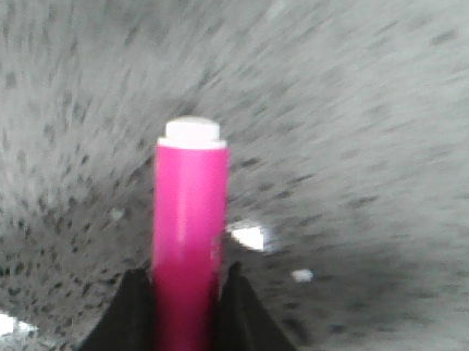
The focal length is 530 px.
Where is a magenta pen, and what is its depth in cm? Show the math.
Location: (190, 153)
Edges: (152, 279), (217, 283)
Size in the image = √((217 - 152)² + (283 - 279)²) = 65 px
Physical size ≈ 1.3 cm
Depth = focal length · physical size / size in the image = 530 · 1.3 / 65 = 10.6 cm
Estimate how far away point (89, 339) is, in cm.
8.5
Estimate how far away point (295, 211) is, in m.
0.143
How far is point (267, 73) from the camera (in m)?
0.140
